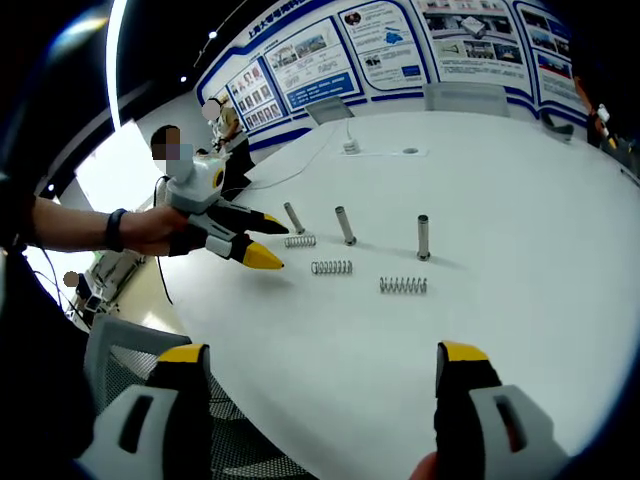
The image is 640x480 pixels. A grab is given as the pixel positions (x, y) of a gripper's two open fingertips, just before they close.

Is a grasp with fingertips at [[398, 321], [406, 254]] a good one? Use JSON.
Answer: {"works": false, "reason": "blocked"}

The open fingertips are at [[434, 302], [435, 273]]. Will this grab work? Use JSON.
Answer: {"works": false, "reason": "misses"}

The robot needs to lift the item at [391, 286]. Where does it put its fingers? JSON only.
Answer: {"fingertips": [[399, 302], [409, 271]]}

